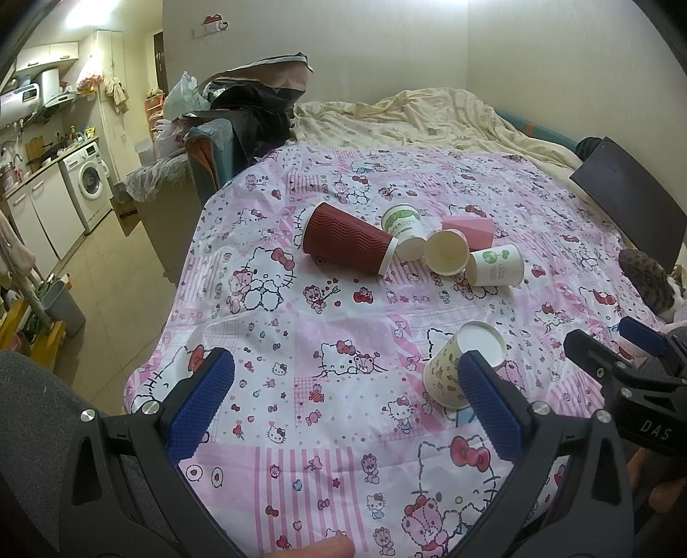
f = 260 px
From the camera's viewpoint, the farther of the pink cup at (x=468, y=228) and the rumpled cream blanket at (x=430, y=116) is the rumpled cream blanket.
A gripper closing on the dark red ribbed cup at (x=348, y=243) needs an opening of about 71 mm.
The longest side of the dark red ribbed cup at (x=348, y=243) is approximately 131 mm.
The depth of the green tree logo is 351 mm.
